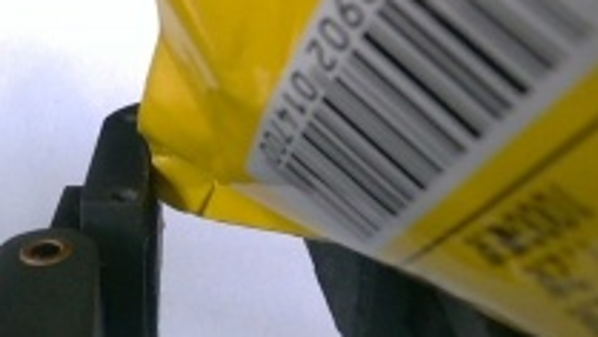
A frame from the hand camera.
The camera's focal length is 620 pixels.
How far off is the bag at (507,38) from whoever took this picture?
1.8 in.
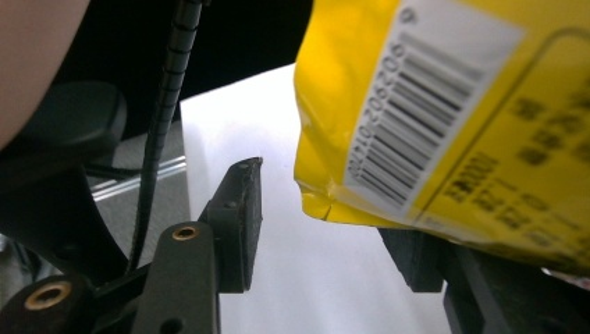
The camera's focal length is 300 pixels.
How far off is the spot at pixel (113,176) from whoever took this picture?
45.9 in.
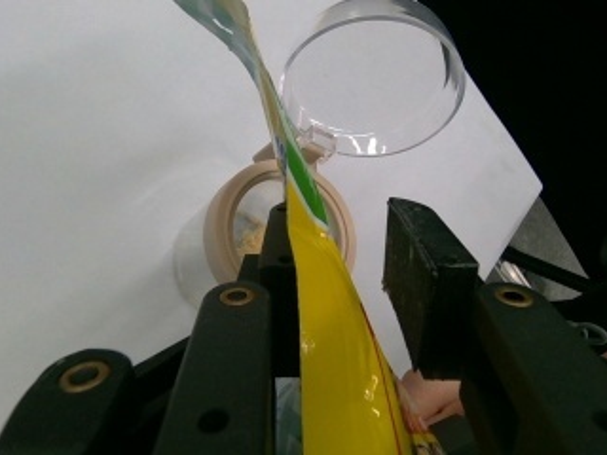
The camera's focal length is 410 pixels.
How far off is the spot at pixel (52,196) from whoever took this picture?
9.5 in.
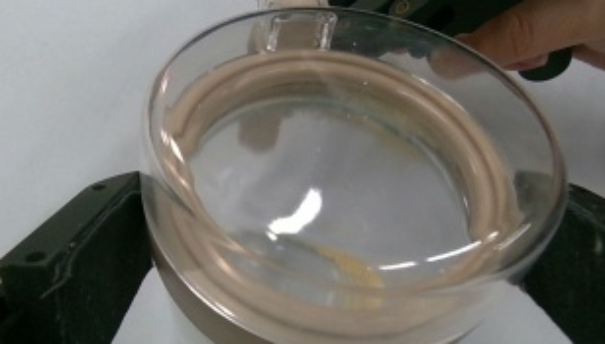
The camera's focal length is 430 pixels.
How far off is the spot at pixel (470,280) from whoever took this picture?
3.2 in.
